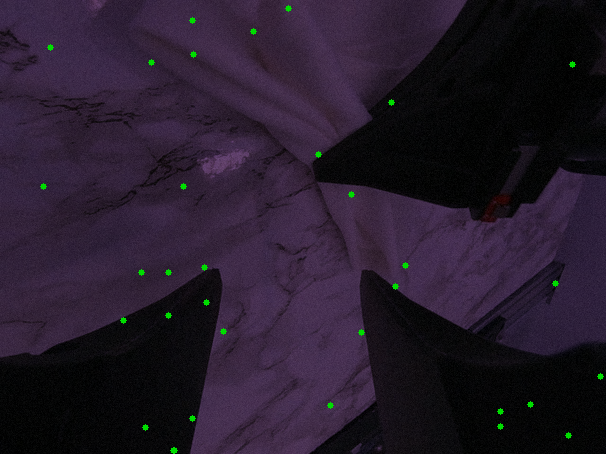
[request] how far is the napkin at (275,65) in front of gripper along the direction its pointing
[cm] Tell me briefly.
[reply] The napkin at (275,65): 7.2 cm.
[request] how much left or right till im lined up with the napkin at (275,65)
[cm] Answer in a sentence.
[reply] I'd say 0.6 cm to the left.
